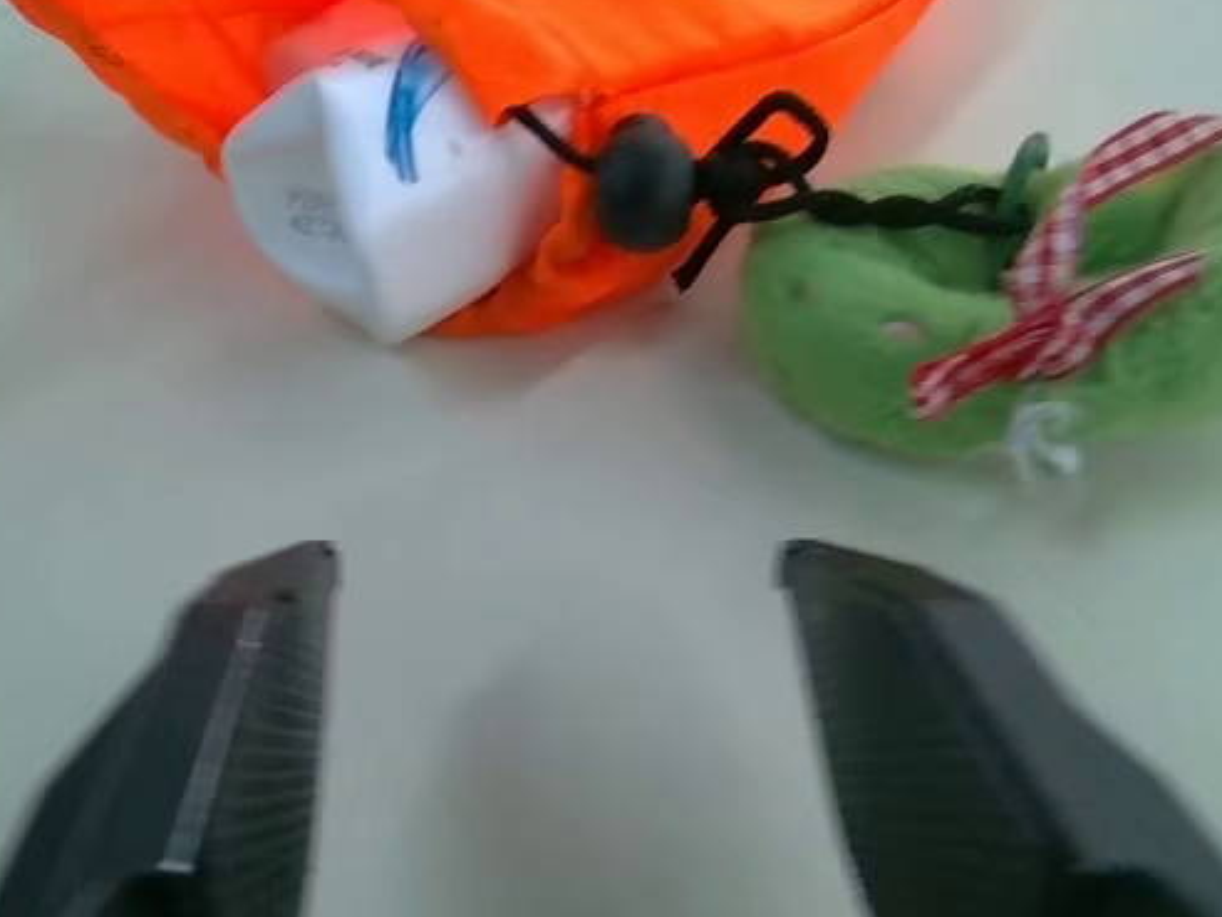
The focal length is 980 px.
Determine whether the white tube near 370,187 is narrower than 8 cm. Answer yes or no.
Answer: yes
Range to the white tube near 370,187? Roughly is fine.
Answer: Approximately 14 cm.
